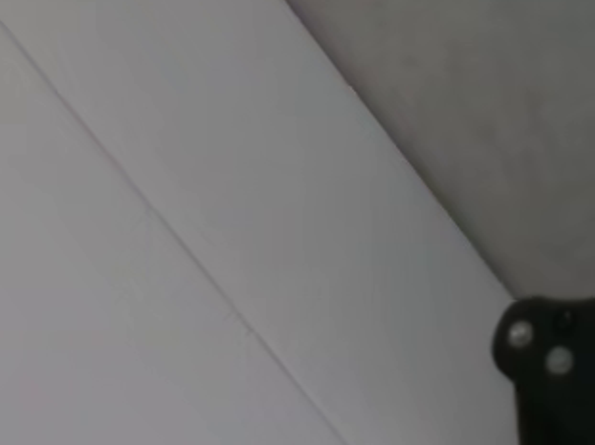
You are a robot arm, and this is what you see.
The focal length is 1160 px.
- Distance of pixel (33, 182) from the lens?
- 23.4 inches
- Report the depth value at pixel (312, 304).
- 29.5 inches
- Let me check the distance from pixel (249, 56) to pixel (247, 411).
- 11.5 inches
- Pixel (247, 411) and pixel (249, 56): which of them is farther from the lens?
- Pixel (249, 56)
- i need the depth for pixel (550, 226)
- 38.4 inches
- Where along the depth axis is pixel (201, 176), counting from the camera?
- 28.2 inches
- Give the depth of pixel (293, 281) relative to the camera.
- 29.2 inches
